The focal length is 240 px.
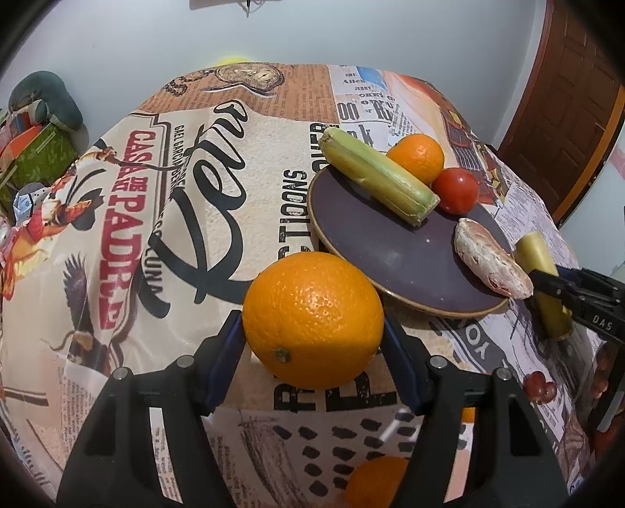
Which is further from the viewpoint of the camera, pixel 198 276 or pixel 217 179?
pixel 217 179

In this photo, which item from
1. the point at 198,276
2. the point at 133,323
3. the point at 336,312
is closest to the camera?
the point at 336,312

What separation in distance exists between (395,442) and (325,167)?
214mm

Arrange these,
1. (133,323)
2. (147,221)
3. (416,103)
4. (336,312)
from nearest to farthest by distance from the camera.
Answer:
(336,312) < (133,323) < (147,221) < (416,103)

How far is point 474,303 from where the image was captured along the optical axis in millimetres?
130

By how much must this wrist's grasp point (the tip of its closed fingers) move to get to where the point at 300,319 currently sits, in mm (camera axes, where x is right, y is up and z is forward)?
(-4, 10, -44)

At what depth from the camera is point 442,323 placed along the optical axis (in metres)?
0.14

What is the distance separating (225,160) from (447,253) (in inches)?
8.68

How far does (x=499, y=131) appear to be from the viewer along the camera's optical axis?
1.43 m

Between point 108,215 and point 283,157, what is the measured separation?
0.605 ft

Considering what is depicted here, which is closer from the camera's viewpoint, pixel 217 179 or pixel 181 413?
pixel 181 413

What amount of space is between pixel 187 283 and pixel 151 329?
0.04 metres

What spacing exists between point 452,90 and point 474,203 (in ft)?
5.21

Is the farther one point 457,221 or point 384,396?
point 457,221

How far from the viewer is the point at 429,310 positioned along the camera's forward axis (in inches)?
4.67

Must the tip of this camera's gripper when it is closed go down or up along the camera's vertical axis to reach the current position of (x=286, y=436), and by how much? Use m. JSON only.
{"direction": "down", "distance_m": 0.062}

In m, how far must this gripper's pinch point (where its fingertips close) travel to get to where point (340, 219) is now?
0.07

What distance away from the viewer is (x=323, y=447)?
0.313ft

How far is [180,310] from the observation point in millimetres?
131

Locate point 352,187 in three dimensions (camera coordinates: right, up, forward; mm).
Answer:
(35, 56, 205)

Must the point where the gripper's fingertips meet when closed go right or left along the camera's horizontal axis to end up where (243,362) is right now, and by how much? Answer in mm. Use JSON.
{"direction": "left", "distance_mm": 40}

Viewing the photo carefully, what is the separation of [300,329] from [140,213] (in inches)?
7.08

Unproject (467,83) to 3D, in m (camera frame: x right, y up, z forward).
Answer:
(1.048, 1.144, 1.078)

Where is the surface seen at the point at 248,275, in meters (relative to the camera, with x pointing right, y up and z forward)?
(-0.043, -0.015, 0.154)

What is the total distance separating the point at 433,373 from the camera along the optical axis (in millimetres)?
68

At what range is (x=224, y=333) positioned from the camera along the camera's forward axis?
0.298 ft

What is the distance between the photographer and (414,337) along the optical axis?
3.48 inches
